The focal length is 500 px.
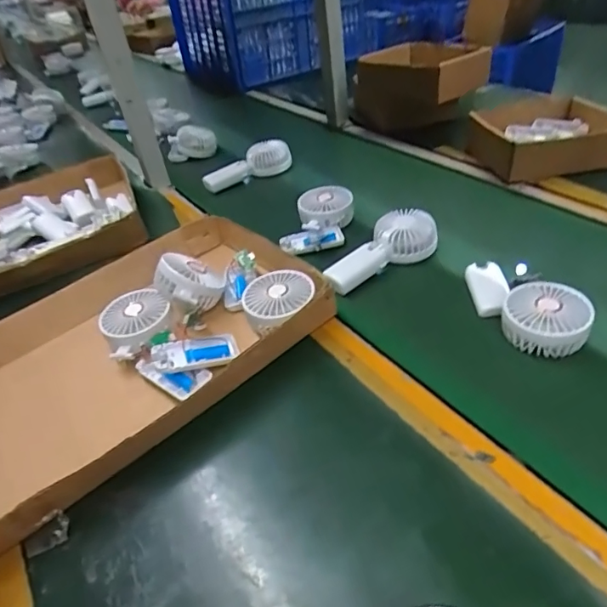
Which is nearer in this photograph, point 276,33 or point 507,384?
point 507,384

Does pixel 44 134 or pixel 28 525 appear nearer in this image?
pixel 28 525

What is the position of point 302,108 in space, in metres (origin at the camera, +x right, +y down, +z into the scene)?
(-0.003, -0.521, 1.330)

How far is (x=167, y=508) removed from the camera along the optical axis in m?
0.448

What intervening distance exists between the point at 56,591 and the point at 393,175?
32.47 inches

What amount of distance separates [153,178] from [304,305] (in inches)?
31.31

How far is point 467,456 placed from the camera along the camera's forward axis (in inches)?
17.44

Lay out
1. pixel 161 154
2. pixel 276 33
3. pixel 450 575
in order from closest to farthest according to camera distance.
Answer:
1. pixel 450 575
2. pixel 161 154
3. pixel 276 33

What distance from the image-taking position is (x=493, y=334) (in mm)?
576

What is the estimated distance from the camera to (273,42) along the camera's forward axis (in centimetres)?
144.4

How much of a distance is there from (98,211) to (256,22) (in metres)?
0.886

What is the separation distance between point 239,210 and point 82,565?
2.524ft

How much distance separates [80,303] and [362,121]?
0.735 m

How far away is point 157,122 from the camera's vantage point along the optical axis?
4.340 feet

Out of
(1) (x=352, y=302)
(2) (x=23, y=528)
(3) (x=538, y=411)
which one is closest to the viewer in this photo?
(2) (x=23, y=528)

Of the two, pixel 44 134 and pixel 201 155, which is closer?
pixel 201 155

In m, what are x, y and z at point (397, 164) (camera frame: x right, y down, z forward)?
(0.184, -0.272, 0.973)

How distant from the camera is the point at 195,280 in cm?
60.7

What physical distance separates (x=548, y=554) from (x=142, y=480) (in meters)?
0.353

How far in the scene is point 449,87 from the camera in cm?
97.5

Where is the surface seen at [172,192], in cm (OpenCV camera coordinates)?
(-26.5, -22.4, 100.3)

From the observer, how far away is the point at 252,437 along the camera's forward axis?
0.498 m

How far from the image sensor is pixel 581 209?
2.508 ft
